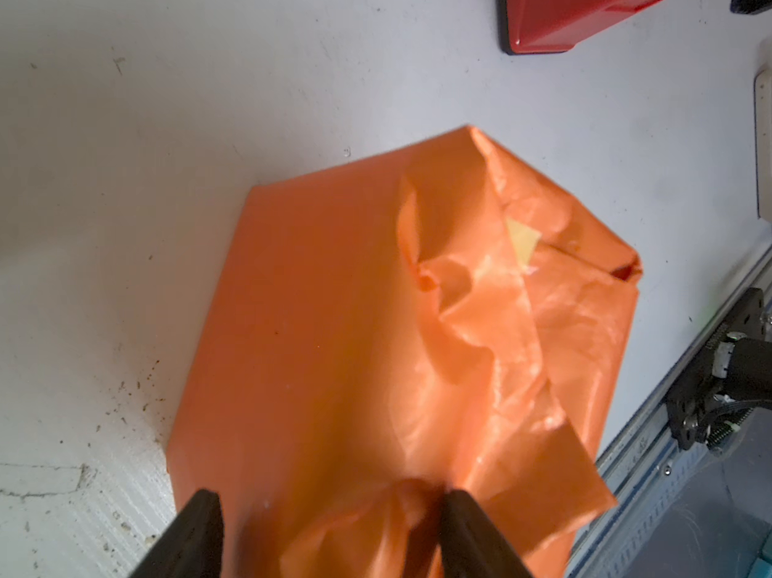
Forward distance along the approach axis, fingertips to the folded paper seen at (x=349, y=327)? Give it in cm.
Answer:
1.0
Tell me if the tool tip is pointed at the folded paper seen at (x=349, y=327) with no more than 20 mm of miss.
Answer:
no
